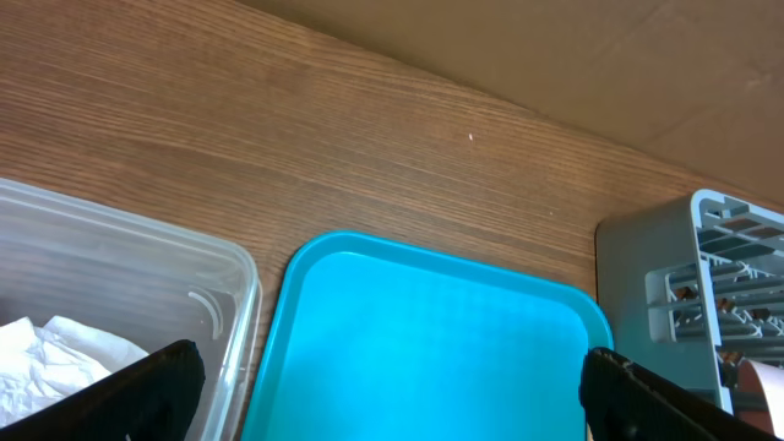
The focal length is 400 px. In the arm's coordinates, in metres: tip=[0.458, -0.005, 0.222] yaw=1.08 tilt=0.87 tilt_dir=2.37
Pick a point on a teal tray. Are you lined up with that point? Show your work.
Teal tray: pixel (429, 343)
Where the gripper would land, going straight down: (297, 369)
Offset right in the picture ≈ 0.106 m
Offset up in the picture ≈ 0.022 m
Picture right, in the arm's axes = (cos(yaw), sin(yaw)) = (cos(1.08), sin(1.08)) = (0.471, 0.882)
Picture up, in the arm's axes = (-sin(yaw), cos(yaw)) = (-0.882, 0.471)
Move = offset right * picture right + offset up * picture up = 0.106 * (0.471, 0.882) + 0.022 * (-0.882, 0.471) = (0.031, 0.104) m
Goal = tip + move = (0.458, -0.005) + (0.031, 0.104) = (0.489, 0.099) m
Length of the move = sqrt(0.031^2 + 0.104^2) = 0.109 m
Lined up (within 0.02 m)? 0.109 >= 0.02, so no
